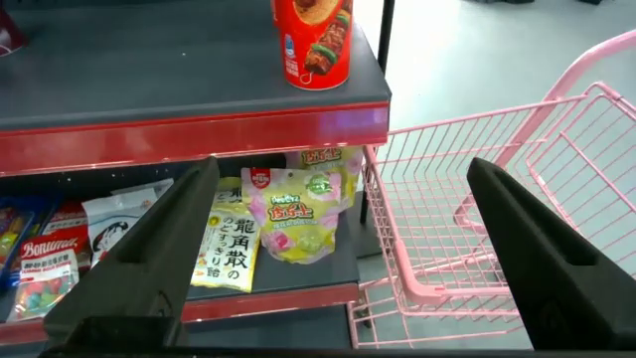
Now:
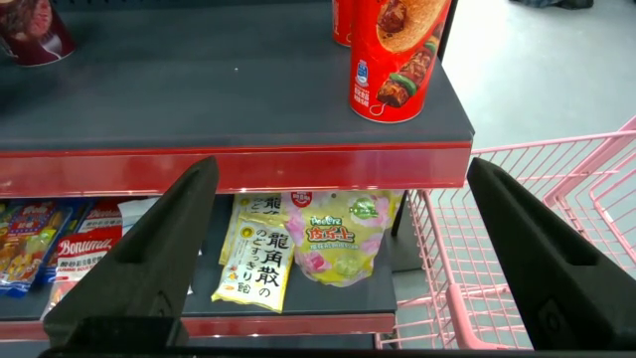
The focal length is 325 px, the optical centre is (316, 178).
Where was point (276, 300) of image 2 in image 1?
[245, 281]
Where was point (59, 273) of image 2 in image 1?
[23, 275]
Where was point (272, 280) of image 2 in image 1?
[240, 263]
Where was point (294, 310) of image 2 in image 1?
[263, 289]
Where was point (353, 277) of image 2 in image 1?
[317, 253]
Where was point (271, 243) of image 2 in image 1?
[238, 228]
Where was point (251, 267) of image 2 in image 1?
[220, 252]
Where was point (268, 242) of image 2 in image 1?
[235, 228]
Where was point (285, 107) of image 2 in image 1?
[227, 83]
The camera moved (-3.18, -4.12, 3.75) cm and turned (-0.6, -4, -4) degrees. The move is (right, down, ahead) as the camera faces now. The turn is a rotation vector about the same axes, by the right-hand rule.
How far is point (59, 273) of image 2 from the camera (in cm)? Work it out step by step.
Match in image 1: (23, 275)
Lens distortion: small
Corrected for the turn = (23, 275) rotated by (0.6, 4, 4) degrees = (57, 247)
Parallax in y = 247 - 273 = -26 px
Pixels from centre = 247 - 178 = 69 px
Depth = (focal length * move down - pixels from centre * move ahead) / parallax = (325 * (-4.12) - 69 * 3.75) / (-26) = (-1339 - 258.75) / (-26) = -1597.75 / (-26) = 61.5 cm
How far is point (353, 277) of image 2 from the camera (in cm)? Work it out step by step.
Match in image 1: (317, 253)
Lens distortion: small
Corrected for the turn = (317, 253) rotated by (0.6, 4, 4) degrees = (335, 250)
Parallax in y = 250 - 277 = -27 px
Pixels from centre = 250 - 178 = 72 px
Depth = (focal length * move down - pixels from centre * move ahead) / parallax = (325 * (-4.12) - 72 * 3.75) / (-27) = (-1339 - 270) / (-27) = -1609 / (-27) = 59.6 cm
